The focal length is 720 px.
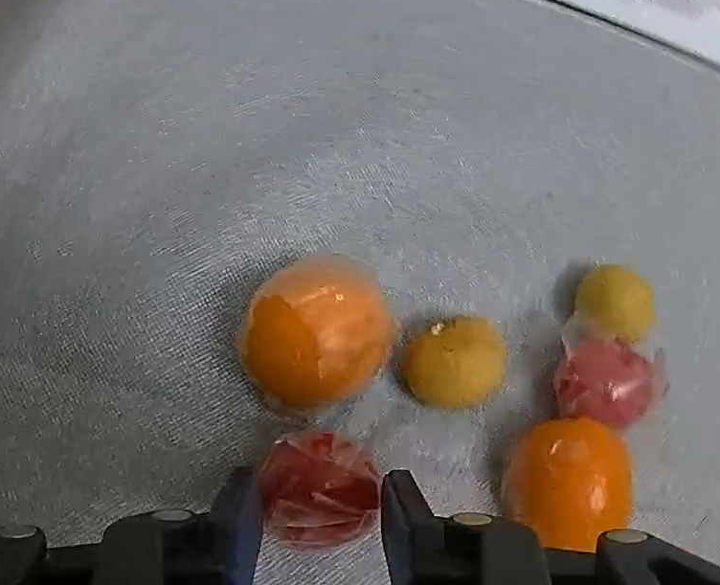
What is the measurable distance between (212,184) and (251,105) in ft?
0.111

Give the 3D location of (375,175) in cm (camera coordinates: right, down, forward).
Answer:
(0.5, -3.8, 23.3)

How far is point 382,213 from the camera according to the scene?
228 millimetres

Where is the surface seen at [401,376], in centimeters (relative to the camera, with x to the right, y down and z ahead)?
(1.2, 2.5, 20.8)

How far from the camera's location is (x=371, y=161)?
0.771ft

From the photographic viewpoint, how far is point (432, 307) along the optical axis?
0.717ft

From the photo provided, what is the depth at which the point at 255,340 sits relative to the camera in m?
0.179

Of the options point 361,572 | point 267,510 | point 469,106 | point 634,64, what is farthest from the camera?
point 634,64

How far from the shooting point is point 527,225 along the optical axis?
0.238m

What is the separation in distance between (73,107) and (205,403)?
109mm

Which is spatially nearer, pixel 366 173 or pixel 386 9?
pixel 366 173

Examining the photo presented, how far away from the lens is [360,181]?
0.231m

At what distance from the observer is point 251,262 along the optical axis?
21.2 cm

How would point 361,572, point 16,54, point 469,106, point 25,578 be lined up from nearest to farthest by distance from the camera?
1. point 25,578
2. point 361,572
3. point 16,54
4. point 469,106

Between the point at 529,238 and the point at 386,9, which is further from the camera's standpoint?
the point at 386,9

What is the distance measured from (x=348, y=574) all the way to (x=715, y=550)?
0.123 meters

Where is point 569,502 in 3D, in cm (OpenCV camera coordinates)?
(5.5, 5.5, 17.6)

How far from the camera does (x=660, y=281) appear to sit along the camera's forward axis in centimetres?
24.0

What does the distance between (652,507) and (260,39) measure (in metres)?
0.208

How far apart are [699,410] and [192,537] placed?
0.613ft

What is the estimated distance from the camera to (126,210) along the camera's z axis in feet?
0.689

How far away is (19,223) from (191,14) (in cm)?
10.0

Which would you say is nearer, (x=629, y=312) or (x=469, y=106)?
(x=629, y=312)
